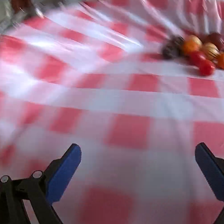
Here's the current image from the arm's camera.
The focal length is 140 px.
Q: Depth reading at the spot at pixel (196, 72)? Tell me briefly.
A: The spot at pixel (196, 72) lies at roughly 0.24 m from the camera.
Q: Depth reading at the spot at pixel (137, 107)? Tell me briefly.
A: The spot at pixel (137, 107) lies at roughly 0.21 m from the camera.
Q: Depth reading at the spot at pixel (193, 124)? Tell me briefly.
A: The spot at pixel (193, 124) lies at roughly 0.16 m from the camera.
